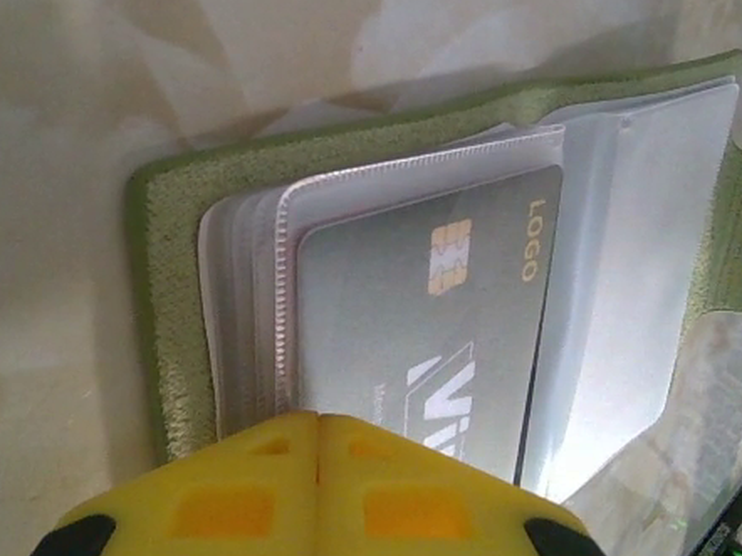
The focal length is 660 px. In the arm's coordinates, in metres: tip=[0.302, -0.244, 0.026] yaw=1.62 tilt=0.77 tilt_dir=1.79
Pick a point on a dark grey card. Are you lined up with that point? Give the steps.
Dark grey card: pixel (433, 321)
Where the gripper would land if lowered vertically: (266, 411)
Gap right in the picture ~ 0.023 m
Gap up in the picture ~ 0.013 m
Picture right, in the arm's axes = (cos(yaw), sin(yaw)) = (cos(1.62), sin(1.62)) = (-0.049, 0.999)
Picture up, in the arm's axes = (-sin(yaw), cos(yaw)) = (-0.999, -0.049)
Move = gap right * picture right + gap up * picture up = 0.023 * (-0.049, 0.999) + 0.013 * (-0.999, -0.049) = (-0.014, 0.022) m
New position = tip + move = (0.302, -0.244) + (-0.014, 0.022) = (0.288, -0.222) m
Distance to move = sqrt((-0.014)**2 + 0.022**2) = 0.026 m
Lined up (within 0.02 m)? 0.026 >= 0.02, so no
